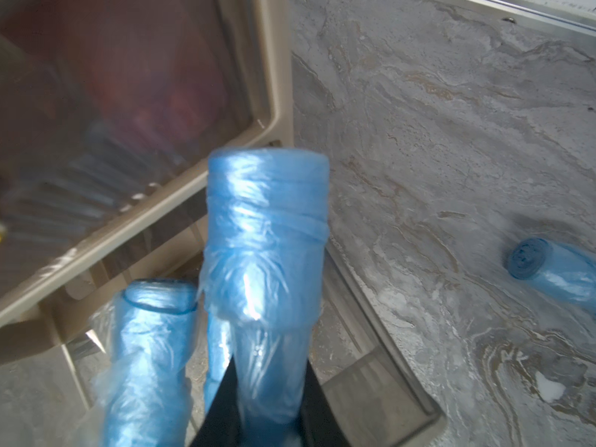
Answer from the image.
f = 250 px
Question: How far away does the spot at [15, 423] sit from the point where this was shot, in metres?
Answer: 0.220 meters.

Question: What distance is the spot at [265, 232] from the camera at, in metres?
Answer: 0.067 meters.

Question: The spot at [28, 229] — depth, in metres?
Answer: 0.067 meters.

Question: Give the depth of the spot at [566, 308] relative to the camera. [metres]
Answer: 0.240 meters.

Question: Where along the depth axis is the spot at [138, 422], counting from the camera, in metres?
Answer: 0.122 meters.

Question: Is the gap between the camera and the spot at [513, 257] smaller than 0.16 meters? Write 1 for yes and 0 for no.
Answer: 0

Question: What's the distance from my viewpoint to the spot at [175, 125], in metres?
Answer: 0.082 meters.

